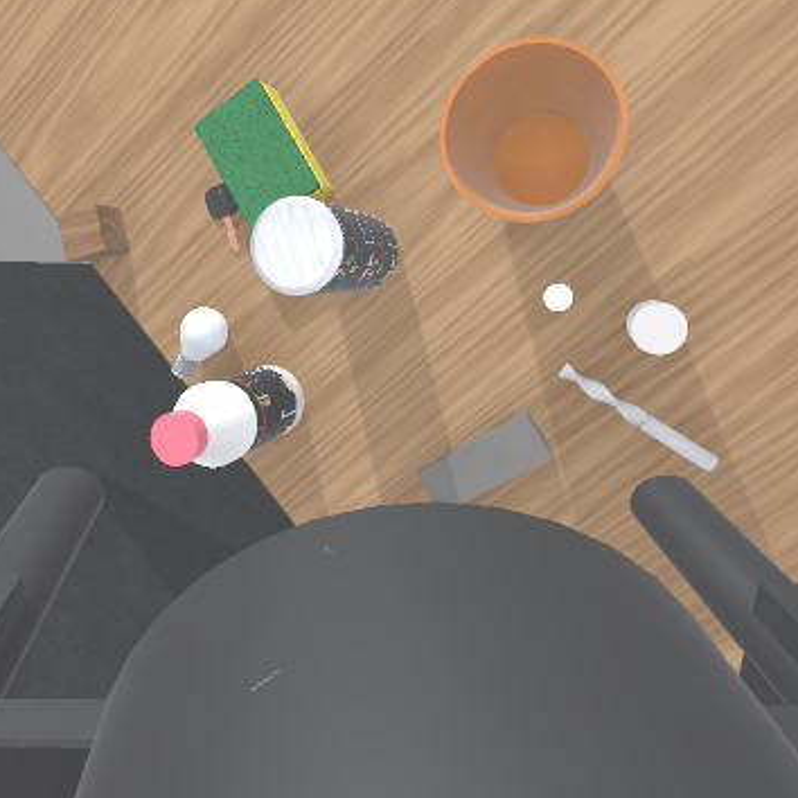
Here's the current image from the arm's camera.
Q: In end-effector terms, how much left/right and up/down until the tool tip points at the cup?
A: 13.4 cm right and 4.8 cm up, then it's aligned.
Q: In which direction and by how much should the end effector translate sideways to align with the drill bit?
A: 19.8 cm right, roughly.
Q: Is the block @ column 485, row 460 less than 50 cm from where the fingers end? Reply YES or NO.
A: YES
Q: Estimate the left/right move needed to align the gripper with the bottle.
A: Around 5.6 cm left.
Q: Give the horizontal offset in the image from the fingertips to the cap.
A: Roughly 14.2 cm right for the cap.
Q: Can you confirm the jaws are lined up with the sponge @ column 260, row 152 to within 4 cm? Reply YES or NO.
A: NO
